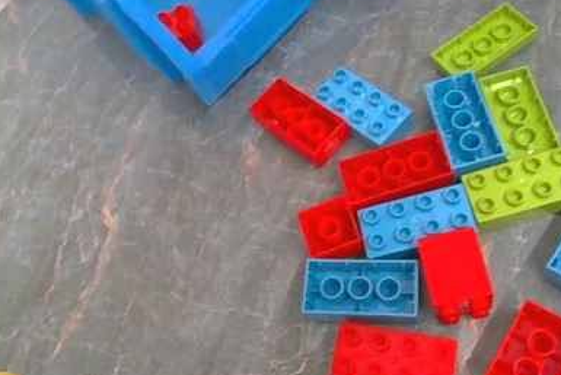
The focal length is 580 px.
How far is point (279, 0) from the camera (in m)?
0.399
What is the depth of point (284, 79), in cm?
42.7
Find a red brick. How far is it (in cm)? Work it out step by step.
Location: (394, 361)
Opposite edges: (333, 350), (455, 372)
Span in the image = sqrt((455 - 333)^2 + (372 - 350)^2) = 124 px
Real span: about 6.4 cm
Distance = focal length * real span / span in the image = 580 * 6.4 / 124 = 29.9 cm
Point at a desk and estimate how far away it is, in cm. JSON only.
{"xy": [136, 245], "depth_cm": 39.8}
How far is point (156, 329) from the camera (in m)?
0.366
